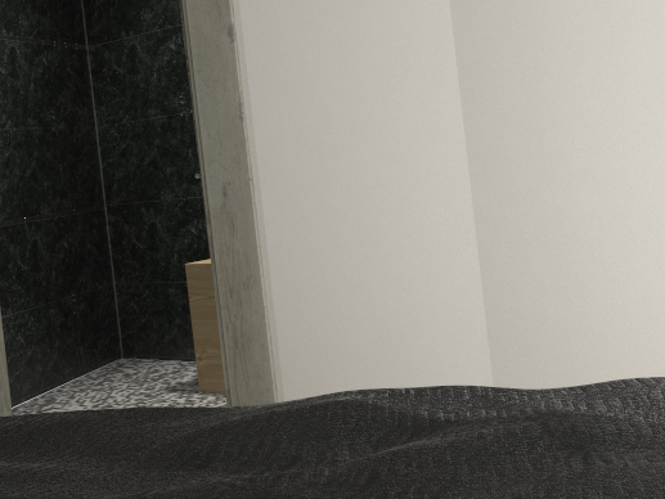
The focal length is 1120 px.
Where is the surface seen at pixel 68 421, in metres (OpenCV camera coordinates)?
(-0.51, 0.33, 2.25)

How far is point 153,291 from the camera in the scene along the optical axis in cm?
769

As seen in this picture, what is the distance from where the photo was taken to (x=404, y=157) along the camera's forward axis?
3.80 metres

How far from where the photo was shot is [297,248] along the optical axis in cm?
394

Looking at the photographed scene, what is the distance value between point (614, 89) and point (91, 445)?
2117mm

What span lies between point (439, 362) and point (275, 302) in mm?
609

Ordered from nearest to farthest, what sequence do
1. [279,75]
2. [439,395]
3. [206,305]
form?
[439,395] → [279,75] → [206,305]

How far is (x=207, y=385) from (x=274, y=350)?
98.7 inches

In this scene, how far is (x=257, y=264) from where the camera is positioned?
3977 millimetres

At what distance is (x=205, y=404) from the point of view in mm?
6131

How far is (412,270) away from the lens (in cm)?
384

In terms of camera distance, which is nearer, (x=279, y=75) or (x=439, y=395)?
(x=439, y=395)

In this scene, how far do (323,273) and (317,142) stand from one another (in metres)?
0.46

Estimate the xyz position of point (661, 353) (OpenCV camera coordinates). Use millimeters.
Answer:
(1037, 324, 3544)

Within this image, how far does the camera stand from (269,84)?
3900 millimetres

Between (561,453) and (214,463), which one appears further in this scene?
(214,463)

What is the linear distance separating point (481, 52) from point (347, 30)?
471 millimetres

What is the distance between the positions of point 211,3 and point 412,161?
91 centimetres

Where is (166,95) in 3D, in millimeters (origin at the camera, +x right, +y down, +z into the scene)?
(-1083, -1008, 7336)

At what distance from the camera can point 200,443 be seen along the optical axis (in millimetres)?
1916

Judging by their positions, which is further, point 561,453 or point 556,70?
point 556,70

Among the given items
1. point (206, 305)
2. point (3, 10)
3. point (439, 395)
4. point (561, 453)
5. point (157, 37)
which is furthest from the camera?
point (157, 37)

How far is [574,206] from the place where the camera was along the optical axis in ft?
11.8
